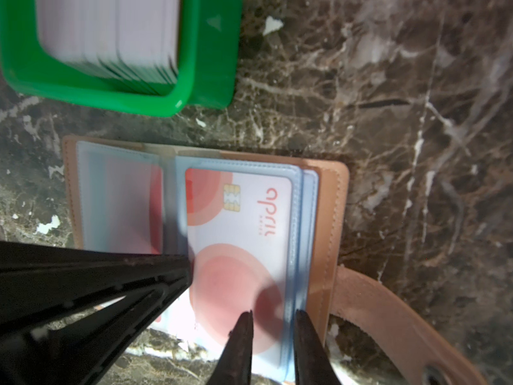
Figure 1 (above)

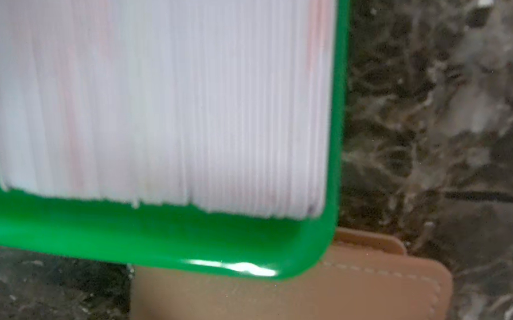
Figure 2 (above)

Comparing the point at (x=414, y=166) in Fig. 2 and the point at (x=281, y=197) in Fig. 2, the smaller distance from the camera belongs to the point at (x=281, y=197) in Fig. 2.
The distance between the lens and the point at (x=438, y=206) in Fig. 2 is ninety-one millimetres.
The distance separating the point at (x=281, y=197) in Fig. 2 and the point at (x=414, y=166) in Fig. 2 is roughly fifty-one millimetres.
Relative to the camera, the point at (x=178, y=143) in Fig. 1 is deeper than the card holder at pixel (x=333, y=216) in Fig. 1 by thirty-one millimetres.
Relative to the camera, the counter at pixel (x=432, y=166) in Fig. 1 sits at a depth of seventy-five millimetres.
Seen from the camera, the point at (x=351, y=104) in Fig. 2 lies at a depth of ninety-five millimetres.
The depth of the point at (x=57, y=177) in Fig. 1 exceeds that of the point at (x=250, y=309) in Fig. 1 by sixty-two millimetres.
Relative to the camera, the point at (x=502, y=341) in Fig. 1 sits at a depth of seventy-two millimetres.
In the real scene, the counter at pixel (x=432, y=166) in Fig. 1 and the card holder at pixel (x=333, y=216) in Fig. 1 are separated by forty millimetres, point to point.
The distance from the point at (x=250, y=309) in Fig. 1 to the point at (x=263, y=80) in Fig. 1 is ninety-six millimetres.
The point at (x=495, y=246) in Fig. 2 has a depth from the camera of eighty-eight millimetres.
